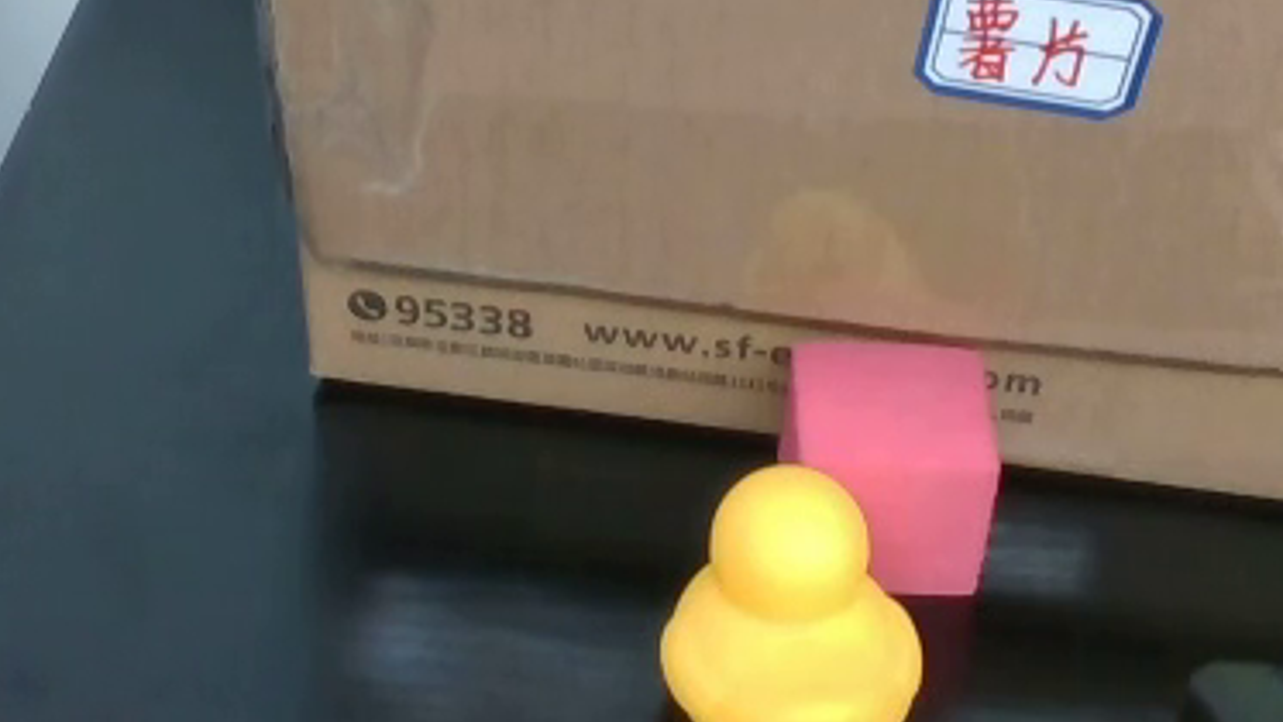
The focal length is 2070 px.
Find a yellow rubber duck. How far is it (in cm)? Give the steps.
Position in the image: (796, 624)
Opposite edges: (693, 579), (918, 681)
Size in the image = √((918 - 693)² + (681 - 579)²) = 247 px
Physical size ≈ 4.4 cm
Depth = focal length × physical size / size in the image = 2070 × 4.4 / 247 = 36.9 cm
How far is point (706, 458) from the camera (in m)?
0.435
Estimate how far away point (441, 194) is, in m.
0.408
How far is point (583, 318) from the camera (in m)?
0.425
